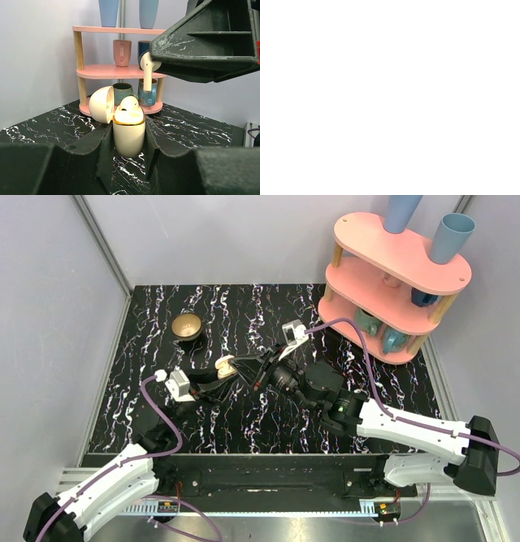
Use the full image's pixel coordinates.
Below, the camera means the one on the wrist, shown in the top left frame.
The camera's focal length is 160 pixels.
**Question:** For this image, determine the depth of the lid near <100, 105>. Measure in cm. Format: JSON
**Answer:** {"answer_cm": 9.9}

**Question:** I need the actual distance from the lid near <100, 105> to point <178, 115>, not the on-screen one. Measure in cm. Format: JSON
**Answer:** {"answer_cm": 68.3}

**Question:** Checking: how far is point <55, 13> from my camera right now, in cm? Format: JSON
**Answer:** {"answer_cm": 61.5}

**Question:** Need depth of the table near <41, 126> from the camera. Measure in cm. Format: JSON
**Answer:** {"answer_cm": 61.3}

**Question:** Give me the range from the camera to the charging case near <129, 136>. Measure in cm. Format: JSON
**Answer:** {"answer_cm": 10.0}

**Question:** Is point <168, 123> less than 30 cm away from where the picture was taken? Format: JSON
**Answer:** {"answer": false}

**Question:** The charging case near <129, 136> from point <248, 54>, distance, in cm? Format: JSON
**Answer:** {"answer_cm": 10.8}

